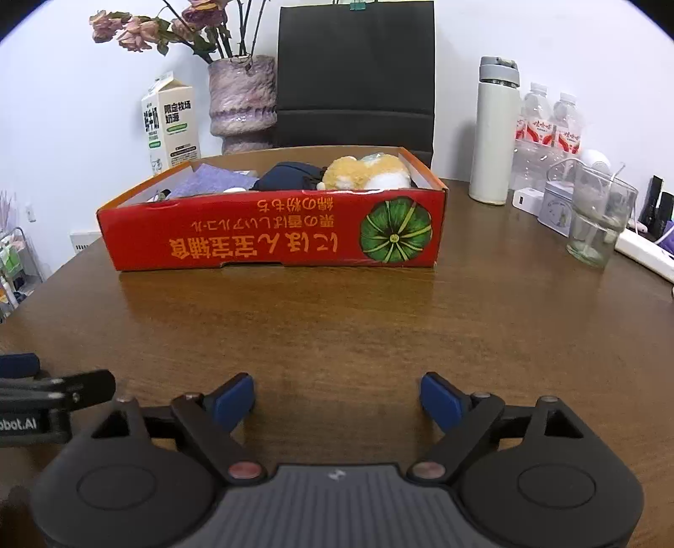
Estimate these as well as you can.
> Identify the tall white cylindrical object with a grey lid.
It is an insulated drink bottle.
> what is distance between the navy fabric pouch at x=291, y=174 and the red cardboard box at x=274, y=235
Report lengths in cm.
The estimated distance from the red cardboard box at x=274, y=235 to the navy fabric pouch at x=291, y=174 is 13.1 centimeters.
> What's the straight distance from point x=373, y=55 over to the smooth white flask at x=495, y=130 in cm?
A string stretched from point x=373, y=55 to the smooth white flask at x=495, y=130 would measure 21.6 centimeters.
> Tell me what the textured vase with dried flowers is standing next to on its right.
The vase is standing next to a large black paper bag.
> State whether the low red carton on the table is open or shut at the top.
Open at the top
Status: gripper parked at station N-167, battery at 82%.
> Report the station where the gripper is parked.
The gripper is parked at station N-167.
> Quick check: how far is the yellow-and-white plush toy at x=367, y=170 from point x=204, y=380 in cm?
The distance separating the yellow-and-white plush toy at x=367, y=170 and point x=204, y=380 is roughly 27.5 centimeters.
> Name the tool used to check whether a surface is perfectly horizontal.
A spirit level
